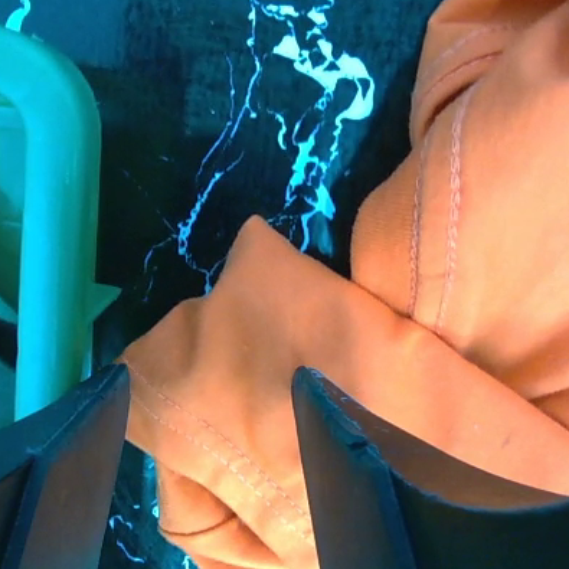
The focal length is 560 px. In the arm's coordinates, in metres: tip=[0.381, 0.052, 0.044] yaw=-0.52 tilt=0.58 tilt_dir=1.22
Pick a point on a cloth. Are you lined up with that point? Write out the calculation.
Cloth: at (494, 323)
Spot straight below the gripper: (204, 377)
Error right in the image ≈ 0.078 m
Error up in the image ≈ 0.016 m
Image right, in the arm's axes = (cos(yaw), sin(yaw)) = (cos(-0.52), sin(-0.52)) = (0.868, -0.497)
Image up, in the arm's axes = (-sin(yaw), cos(yaw)) = (0.497, 0.868)
Move = error right * image right + error up * image up = 0.078 * (0.868, -0.497) + 0.016 * (0.497, 0.868) = (0.076, -0.025) m
New position = tip + move = (0.381, 0.052) + (0.076, -0.025) = (0.457, 0.027) m
Length of the move = sqrt(0.076^2 + (-0.025)^2) = 0.080 m
Lined up (within 0.02 m)? 0.080 >= 0.02, so no
